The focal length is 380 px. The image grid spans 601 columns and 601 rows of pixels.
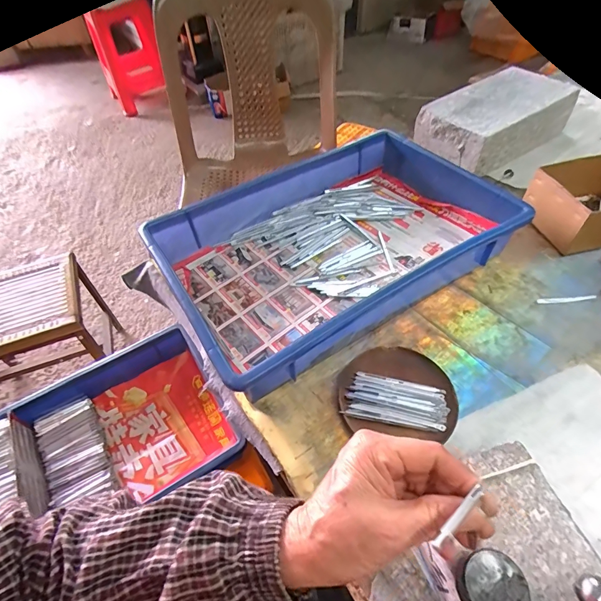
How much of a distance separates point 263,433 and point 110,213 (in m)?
1.359

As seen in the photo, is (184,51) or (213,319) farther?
(184,51)

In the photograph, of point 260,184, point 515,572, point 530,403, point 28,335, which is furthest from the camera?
point 28,335

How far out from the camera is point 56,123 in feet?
5.596

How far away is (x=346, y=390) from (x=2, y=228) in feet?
5.661

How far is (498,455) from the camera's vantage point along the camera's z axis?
0.985 feet

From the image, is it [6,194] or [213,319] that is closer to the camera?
[213,319]

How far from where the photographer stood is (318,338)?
0.370 meters

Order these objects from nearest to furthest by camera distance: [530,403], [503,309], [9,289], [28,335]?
[530,403] → [503,309] → [28,335] → [9,289]

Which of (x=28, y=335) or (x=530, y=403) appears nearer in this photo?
(x=530, y=403)

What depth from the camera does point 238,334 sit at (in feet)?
1.509

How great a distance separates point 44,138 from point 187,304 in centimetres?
168.3

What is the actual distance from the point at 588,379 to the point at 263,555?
1.230 feet

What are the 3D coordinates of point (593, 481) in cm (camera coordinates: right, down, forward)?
(26.1, 16.1, 33.7)

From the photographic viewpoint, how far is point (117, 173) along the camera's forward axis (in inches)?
63.71

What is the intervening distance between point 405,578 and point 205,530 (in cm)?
17.5

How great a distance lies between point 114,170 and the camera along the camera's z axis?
1601 millimetres

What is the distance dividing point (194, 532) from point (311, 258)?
1.226 feet

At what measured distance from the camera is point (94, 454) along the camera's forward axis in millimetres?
634

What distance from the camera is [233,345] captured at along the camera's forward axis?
449 millimetres

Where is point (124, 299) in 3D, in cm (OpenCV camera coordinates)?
(-55.6, -0.3, 119.8)

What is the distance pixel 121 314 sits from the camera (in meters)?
1.187

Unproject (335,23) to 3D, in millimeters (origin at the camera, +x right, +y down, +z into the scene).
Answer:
(174, -1358, 1863)
